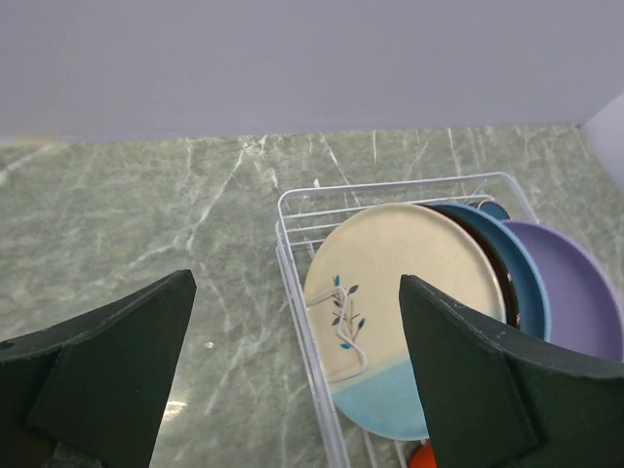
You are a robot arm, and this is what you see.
<question>What's the spacing between the jaw tips and the blue plate near (533, 306)? A rough figure will do.</question>
<answer>233 mm</answer>
<question>left or right to line up w/ the cream plate near (391, 241)?</question>
<answer>Right</answer>
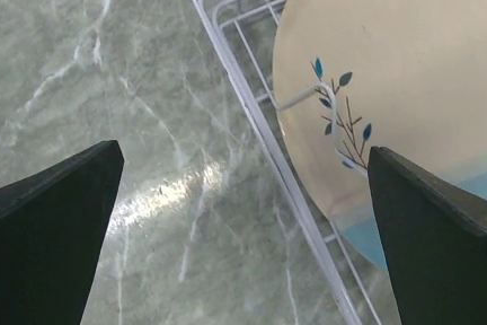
<question>What's the spacing between the jaw tips and the cream plate near (467, 56)? A rough figure will do.</question>
<answer>125 mm</answer>
